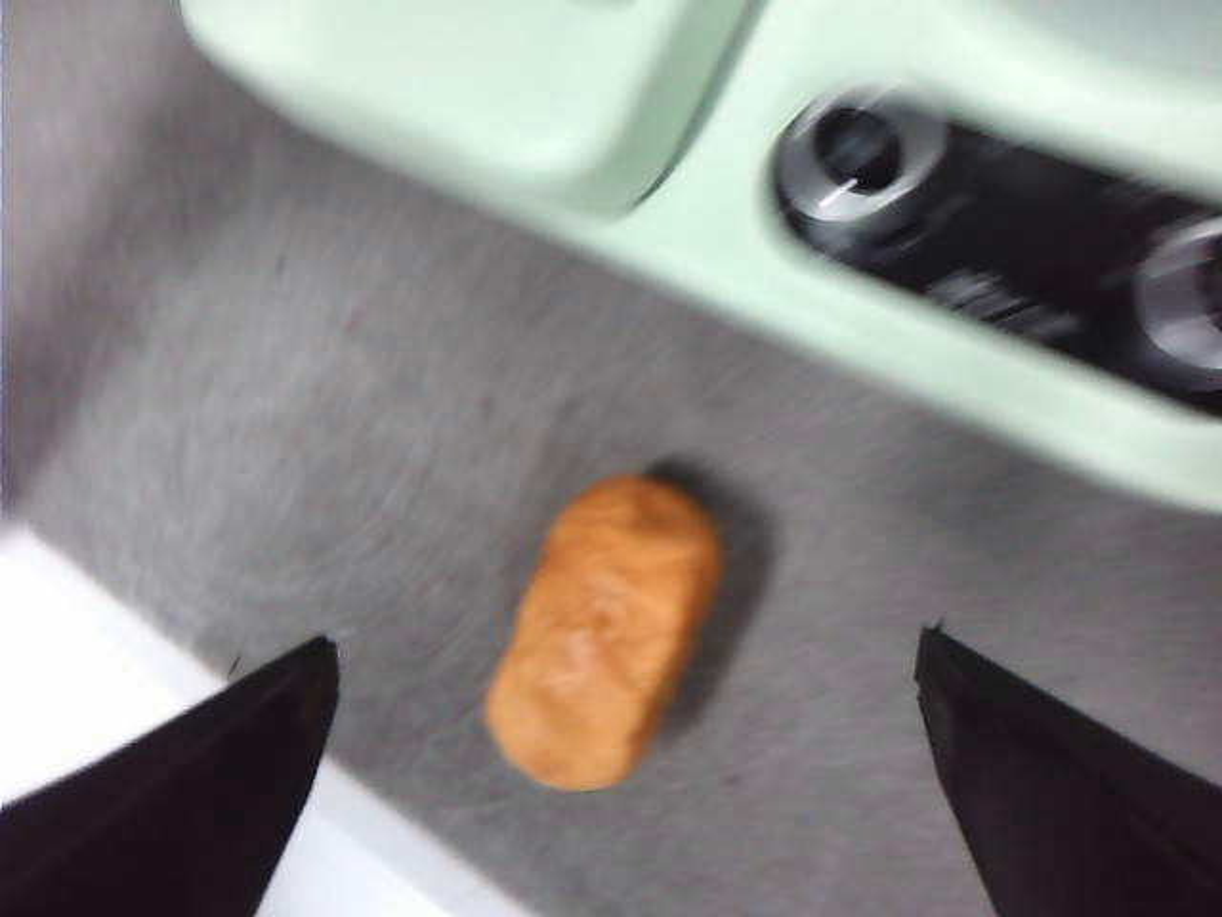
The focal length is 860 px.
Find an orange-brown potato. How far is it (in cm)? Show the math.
Pixel: (617, 597)
Edge pixels: (544, 782), (663, 484)
Size in the image = sqrt((663 - 544)^2 + (782 - 484)^2) = 321 px
True size ≈ 9.2 cm
Distance = focal length * true size / size in the image = 860 * 9.2 / 321 = 24.6 cm
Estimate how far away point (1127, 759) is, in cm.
8.5
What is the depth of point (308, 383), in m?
0.340
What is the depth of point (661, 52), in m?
0.222
